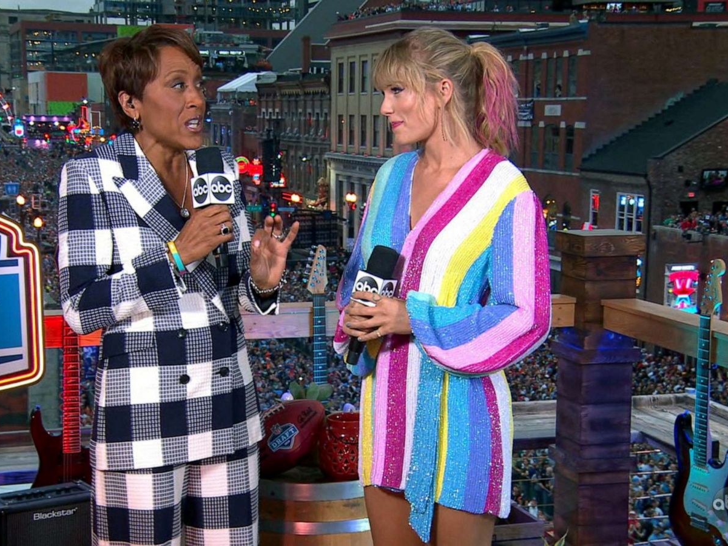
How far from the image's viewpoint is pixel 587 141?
21586mm

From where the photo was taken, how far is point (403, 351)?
5.26ft

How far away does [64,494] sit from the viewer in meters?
2.27

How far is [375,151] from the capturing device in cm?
2676

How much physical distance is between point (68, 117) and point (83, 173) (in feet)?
168

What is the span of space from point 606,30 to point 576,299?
2058 centimetres

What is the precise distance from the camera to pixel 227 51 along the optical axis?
34675mm

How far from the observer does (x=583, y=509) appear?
257 centimetres

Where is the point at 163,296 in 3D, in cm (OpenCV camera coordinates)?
(-35, 4, 159)

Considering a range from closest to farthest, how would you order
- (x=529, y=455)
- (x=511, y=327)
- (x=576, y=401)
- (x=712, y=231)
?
(x=511, y=327) → (x=576, y=401) → (x=529, y=455) → (x=712, y=231)

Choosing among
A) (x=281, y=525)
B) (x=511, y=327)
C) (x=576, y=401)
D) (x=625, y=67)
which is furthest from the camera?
(x=625, y=67)

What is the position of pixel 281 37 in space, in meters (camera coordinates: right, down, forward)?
(-3.62, -10.39, 40.44)

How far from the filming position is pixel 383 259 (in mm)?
1516

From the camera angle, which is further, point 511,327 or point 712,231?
point 712,231

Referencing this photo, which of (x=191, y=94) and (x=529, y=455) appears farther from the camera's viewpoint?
(x=529, y=455)

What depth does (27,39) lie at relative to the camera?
30.8 metres

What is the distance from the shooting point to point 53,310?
2.42m

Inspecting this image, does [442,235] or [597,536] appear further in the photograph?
[597,536]

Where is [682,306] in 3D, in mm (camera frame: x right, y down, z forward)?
(5819, 606, 17142)

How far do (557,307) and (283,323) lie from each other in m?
0.75

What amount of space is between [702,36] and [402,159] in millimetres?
23100

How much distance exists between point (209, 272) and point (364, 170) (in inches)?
1008

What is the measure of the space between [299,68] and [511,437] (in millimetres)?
36079
